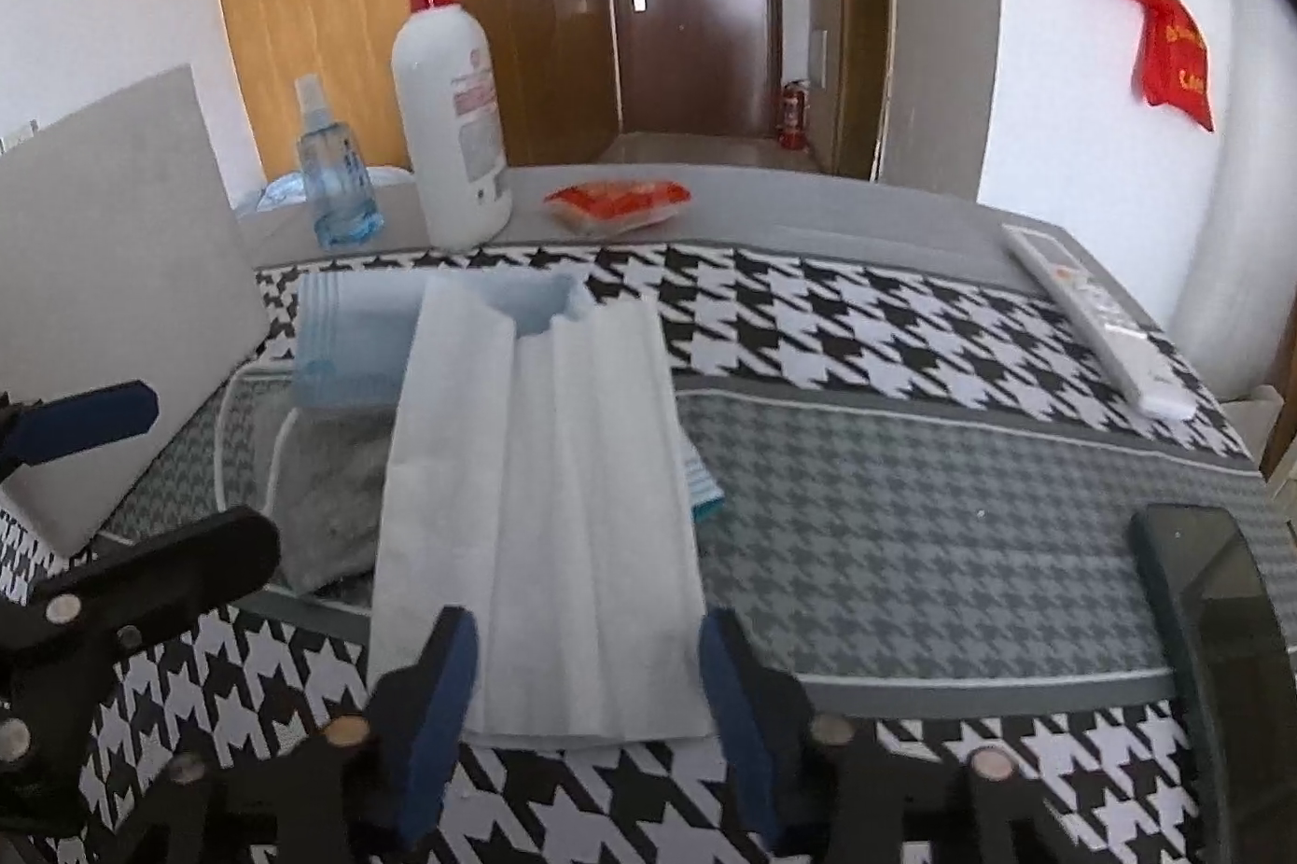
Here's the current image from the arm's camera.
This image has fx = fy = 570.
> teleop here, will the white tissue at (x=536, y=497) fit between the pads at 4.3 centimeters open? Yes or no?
no
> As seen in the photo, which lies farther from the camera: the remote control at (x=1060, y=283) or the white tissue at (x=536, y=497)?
The remote control is further away.
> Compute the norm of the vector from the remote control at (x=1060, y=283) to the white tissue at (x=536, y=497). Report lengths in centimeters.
It's about 31.6 centimeters.
